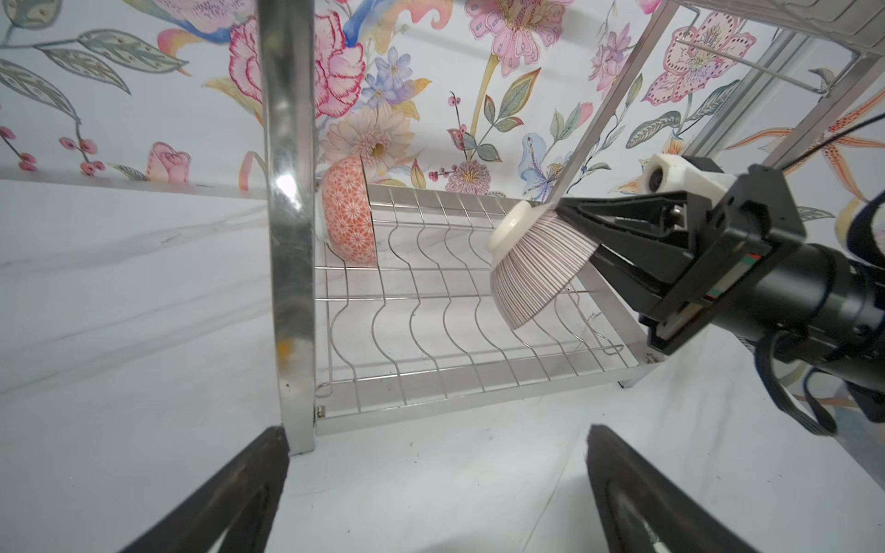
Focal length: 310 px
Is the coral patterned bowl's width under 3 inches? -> yes
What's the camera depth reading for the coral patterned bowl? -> Looks like 11.4 inches.
